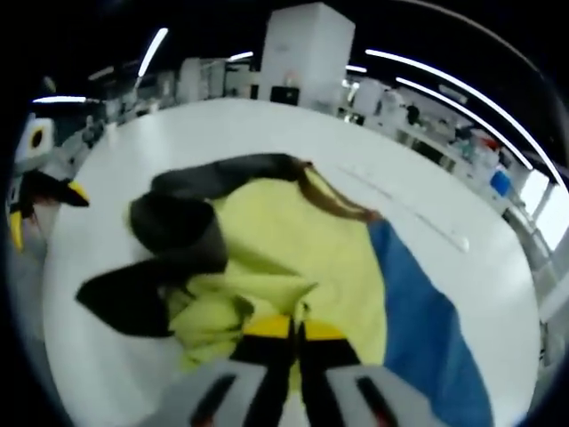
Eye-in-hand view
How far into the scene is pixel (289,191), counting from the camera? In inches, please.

9.4 inches

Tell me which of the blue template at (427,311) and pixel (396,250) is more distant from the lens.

Pixel (396,250)

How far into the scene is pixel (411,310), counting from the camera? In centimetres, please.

13.5 centimetres

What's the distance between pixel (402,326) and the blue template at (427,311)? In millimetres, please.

39 millimetres

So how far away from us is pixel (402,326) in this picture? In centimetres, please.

12.3 centimetres

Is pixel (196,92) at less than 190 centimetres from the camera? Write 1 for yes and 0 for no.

0

